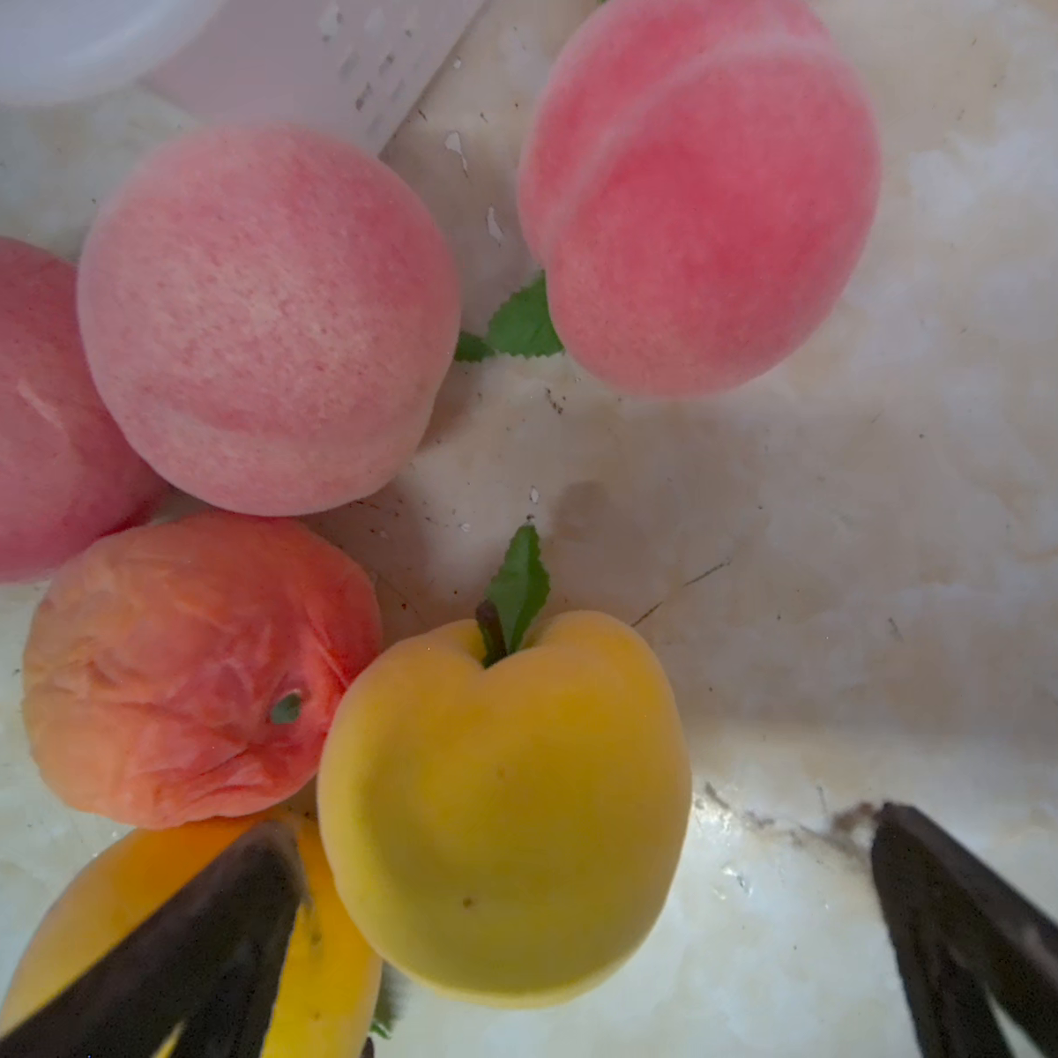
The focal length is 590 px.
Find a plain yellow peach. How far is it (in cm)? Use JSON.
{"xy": [502, 804], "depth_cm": 10.9}
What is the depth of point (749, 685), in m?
0.177
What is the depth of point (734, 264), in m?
0.115
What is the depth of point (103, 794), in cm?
12.0
